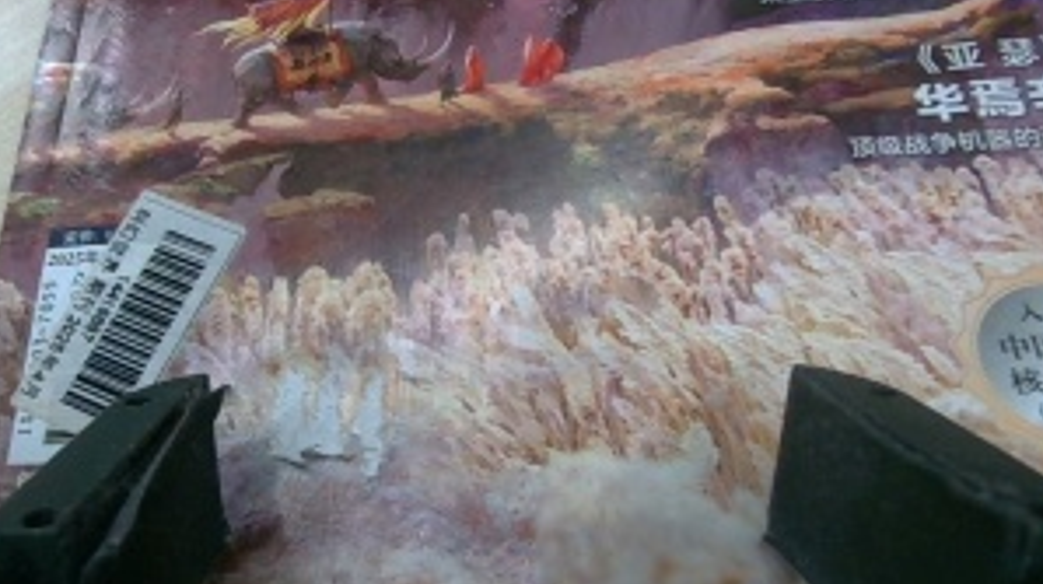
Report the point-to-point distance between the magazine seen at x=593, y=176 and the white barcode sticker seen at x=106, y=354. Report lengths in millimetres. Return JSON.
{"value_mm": 81}
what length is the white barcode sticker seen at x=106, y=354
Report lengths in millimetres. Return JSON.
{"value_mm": 40}
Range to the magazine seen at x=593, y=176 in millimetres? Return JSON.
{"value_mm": 115}
